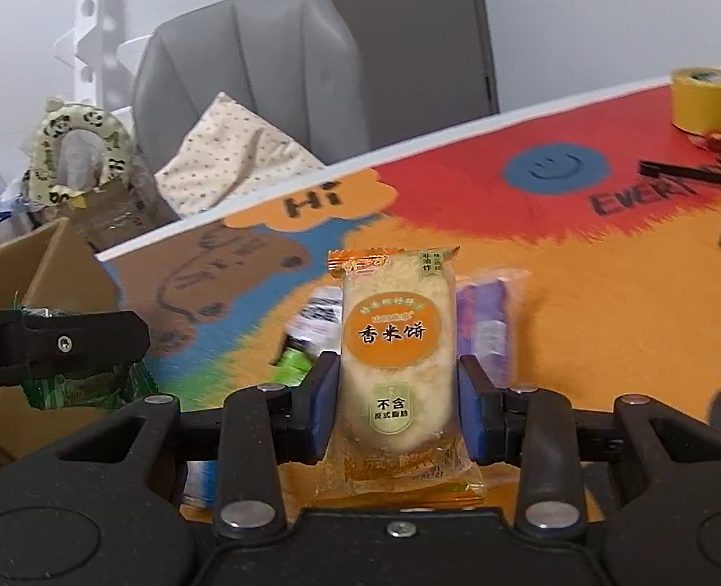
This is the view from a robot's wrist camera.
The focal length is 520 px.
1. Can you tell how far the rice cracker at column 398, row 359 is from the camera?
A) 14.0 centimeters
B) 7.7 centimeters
A)
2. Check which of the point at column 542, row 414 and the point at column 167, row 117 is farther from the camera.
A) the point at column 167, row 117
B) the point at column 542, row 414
A)
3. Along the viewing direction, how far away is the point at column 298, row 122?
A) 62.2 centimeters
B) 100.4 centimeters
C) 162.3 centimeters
B)
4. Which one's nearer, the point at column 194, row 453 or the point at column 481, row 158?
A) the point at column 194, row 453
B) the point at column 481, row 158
A)
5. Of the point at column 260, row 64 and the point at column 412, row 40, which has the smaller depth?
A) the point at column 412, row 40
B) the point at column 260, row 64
B)
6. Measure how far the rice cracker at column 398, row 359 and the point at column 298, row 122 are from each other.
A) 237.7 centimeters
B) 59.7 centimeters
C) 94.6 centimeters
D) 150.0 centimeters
C)
